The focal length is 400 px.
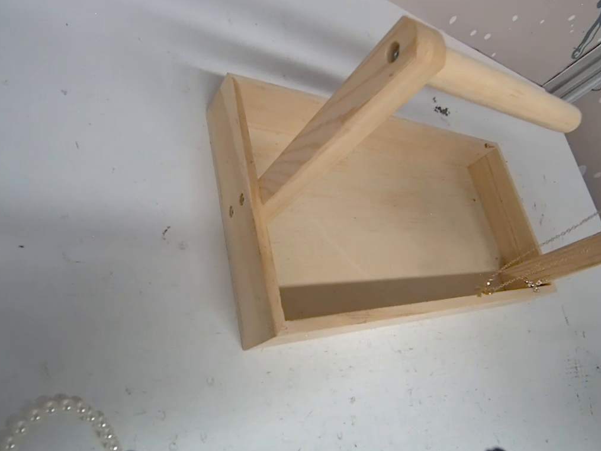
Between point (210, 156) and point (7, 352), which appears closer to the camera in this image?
point (7, 352)

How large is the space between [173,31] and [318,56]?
5.26 inches

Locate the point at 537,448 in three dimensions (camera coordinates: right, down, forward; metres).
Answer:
(0.196, 0.172, 0.318)

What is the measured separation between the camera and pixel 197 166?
0.25 metres

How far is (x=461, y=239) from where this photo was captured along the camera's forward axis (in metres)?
0.37

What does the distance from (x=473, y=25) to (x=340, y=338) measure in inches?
20.73

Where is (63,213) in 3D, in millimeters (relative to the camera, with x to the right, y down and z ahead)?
(-116, -5, 200)

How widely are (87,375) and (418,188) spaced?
11.51 inches

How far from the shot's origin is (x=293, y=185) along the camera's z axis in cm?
20.2

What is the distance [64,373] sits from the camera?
6.85 inches

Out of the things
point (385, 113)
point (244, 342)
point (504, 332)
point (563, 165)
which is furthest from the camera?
point (563, 165)

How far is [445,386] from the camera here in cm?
29.0

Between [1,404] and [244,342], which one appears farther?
[244,342]

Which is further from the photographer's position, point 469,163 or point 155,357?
point 469,163

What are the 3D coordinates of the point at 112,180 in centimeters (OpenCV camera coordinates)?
(-10.1, -2.2, 22.0)

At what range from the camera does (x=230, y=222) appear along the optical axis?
0.781 feet

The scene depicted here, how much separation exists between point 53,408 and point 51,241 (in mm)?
71

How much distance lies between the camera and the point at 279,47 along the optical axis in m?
0.34

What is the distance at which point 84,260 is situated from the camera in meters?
0.20

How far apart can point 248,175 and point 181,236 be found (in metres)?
0.05

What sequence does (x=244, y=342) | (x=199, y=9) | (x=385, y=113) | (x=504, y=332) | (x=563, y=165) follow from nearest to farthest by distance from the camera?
(x=385, y=113)
(x=244, y=342)
(x=199, y=9)
(x=504, y=332)
(x=563, y=165)

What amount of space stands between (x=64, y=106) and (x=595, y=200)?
0.77 m

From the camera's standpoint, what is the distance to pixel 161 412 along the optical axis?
187 mm
